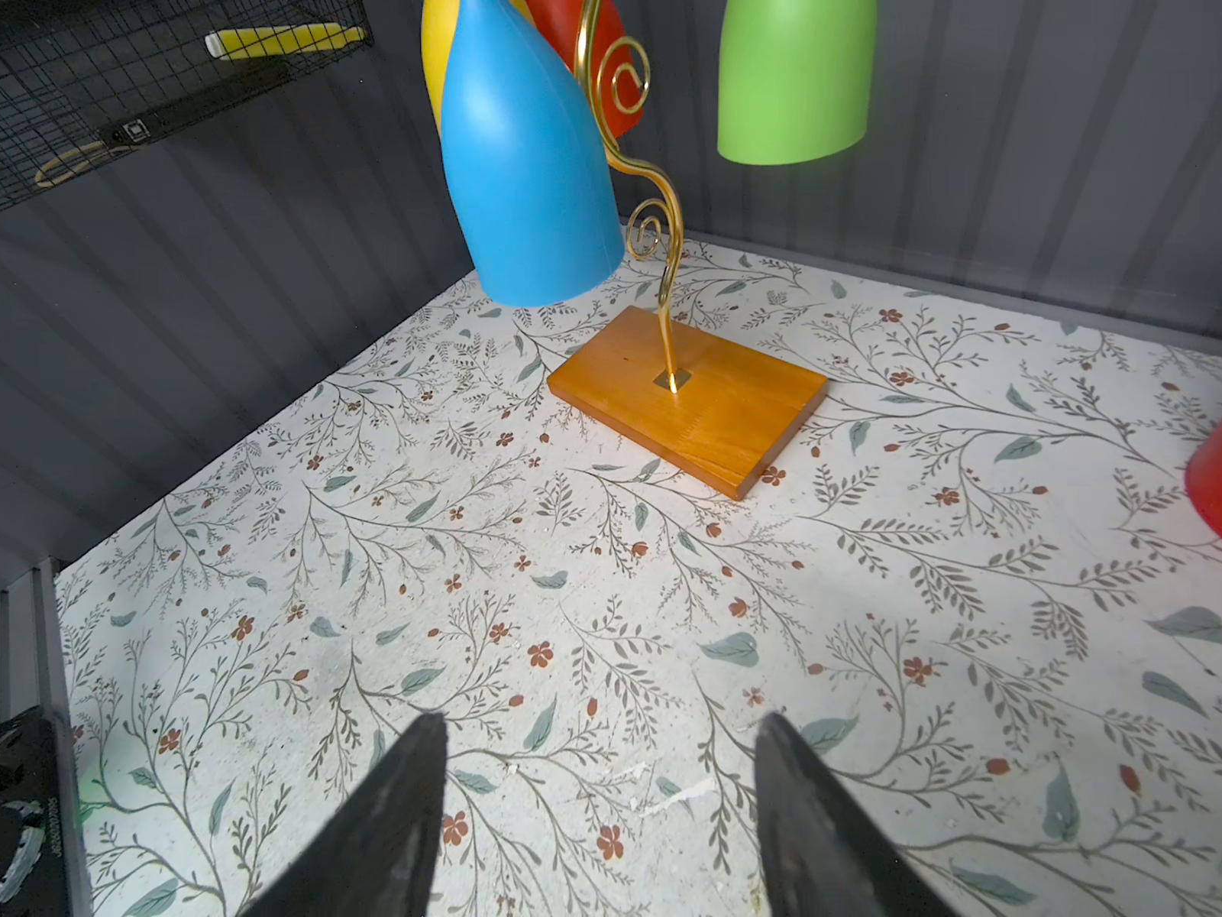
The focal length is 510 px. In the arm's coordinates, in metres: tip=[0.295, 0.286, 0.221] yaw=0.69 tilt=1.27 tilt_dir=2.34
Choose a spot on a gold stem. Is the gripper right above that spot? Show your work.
Gold stem: at (675, 240)
Going straight down, the gripper lands at: (697, 897)
Offset right in the image ≈ 0.043 m (measured in the arm's xy plane; from this camera angle, the point appears left of the landing spot)
Offset up in the image ≈ 0.319 m
Image right, in the arm's axes = (cos(yaw), sin(yaw)) = (cos(0.69), sin(0.69)) = (0.771, 0.637)
Image up, in the arm's axes = (-sin(yaw), cos(yaw)) = (-0.637, 0.771)
Move = offset right × image right + offset up × image up = 0.043 × (0.771, 0.637) + 0.319 × (-0.637, 0.771) = (-0.170, 0.273) m
Target = tip + move = (0.295, 0.286) + (-0.170, 0.273) = (0.125, 0.559) m
Length of the move = √((-0.170)² + 0.273²) = 0.322 m
Lined up (within 0.02 m)? 0.322 ≥ 0.02, so no
